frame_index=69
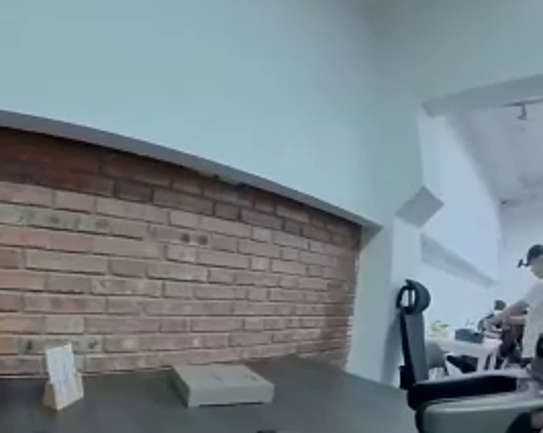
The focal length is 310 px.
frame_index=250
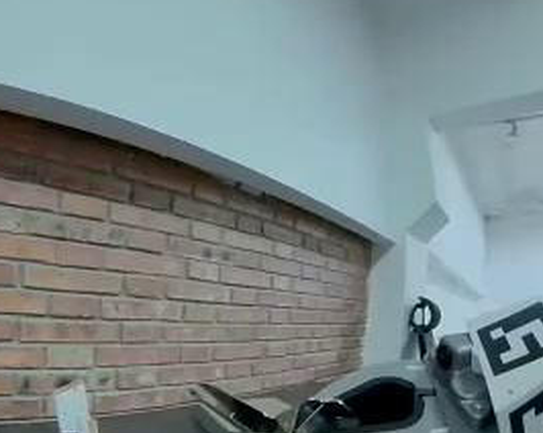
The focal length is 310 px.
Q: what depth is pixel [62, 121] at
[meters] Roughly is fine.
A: Roughly 0.6 metres.
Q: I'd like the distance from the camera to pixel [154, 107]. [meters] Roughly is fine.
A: Roughly 0.7 metres.
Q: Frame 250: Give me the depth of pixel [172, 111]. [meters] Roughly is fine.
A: Roughly 0.7 metres.
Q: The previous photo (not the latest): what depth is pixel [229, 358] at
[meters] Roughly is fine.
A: Roughly 1.1 metres.
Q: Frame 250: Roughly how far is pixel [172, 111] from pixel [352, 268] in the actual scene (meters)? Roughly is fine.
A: Roughly 1.2 metres.
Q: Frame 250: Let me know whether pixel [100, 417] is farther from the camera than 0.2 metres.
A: Yes.
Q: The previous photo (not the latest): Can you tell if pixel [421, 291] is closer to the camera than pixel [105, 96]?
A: No.
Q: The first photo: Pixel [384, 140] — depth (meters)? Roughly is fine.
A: Roughly 1.8 metres.
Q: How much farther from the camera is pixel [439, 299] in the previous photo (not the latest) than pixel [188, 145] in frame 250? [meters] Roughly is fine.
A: 2.1 metres.
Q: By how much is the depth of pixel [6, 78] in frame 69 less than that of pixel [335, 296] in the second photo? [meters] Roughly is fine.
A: 0.9 metres.
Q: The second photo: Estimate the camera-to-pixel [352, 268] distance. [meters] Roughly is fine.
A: Roughly 1.6 metres.
